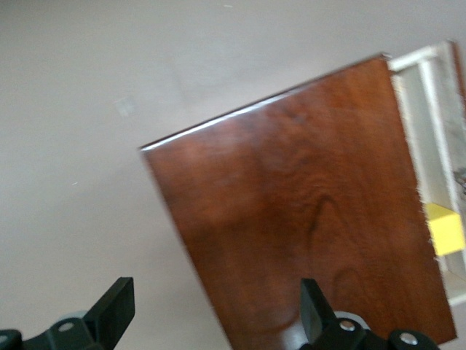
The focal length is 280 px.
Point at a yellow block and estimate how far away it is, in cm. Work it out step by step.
Location: (444, 222)
Edges: (440, 206), (452, 252)
Size in pixels = sqrt((452 - 440)^2 + (252 - 206)^2) = 48 px
Actual size: about 5.9 cm
Distance from the camera = focal length * actual size / size in pixels = 280 * 5.9 / 48 = 34.4 cm
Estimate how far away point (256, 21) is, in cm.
44.8
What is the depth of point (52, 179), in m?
0.489
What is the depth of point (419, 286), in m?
0.317
